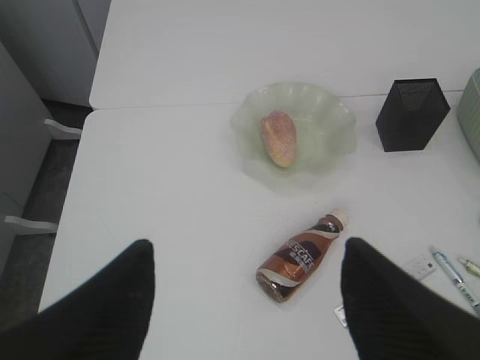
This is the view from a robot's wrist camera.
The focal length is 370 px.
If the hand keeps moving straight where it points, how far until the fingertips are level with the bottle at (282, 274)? approximately 311 millimetres
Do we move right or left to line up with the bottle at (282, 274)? right
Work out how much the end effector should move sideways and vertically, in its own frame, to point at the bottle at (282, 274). right 51 millimetres, down 238 millimetres
